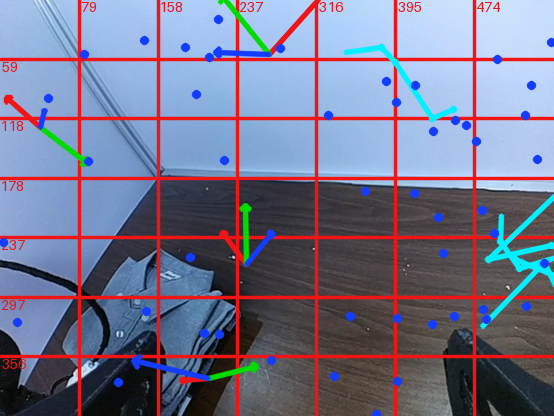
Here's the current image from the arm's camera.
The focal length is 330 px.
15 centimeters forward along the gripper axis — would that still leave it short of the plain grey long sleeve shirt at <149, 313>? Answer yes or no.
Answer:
yes
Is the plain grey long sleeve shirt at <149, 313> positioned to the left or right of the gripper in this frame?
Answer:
left
